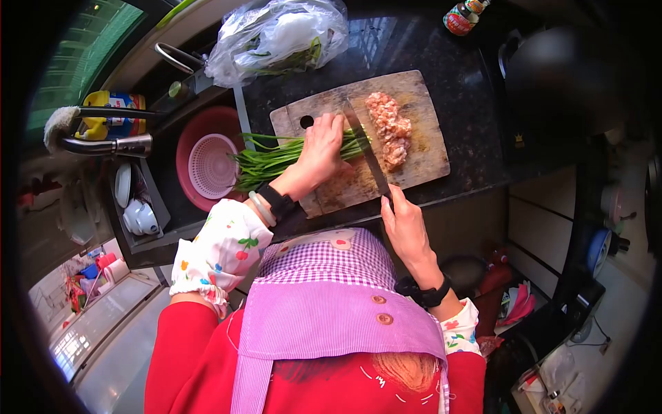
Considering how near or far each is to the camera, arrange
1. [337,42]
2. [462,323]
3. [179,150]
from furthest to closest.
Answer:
[179,150], [337,42], [462,323]

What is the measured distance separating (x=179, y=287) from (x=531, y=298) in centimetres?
145.3

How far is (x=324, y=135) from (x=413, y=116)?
20.7 cm

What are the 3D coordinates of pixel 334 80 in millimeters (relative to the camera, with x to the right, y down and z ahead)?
(-13, -276, 406)

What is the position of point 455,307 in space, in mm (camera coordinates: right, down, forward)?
(200, 174, 294)

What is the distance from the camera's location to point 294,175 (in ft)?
1.031

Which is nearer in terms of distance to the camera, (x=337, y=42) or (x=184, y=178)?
(x=337, y=42)

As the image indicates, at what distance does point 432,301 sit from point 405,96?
0.401 m

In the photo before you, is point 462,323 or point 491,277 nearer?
point 462,323

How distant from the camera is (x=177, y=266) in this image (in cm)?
20.6

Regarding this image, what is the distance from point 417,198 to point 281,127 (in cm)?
34.0

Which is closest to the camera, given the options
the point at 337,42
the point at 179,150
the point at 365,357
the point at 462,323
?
the point at 365,357

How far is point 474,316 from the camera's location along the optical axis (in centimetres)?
28.1

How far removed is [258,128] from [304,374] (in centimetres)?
45.9

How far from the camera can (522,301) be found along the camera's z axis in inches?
29.37

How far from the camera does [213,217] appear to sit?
25.8cm

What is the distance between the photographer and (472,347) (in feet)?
0.787

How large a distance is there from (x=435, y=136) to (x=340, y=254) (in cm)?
31.8

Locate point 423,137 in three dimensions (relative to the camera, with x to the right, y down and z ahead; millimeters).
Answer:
(179, -146, 412)

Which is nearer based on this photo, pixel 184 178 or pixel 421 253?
pixel 421 253

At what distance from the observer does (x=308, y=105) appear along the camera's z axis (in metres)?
0.400

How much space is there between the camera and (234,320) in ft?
0.549

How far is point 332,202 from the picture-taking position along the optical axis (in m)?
0.451
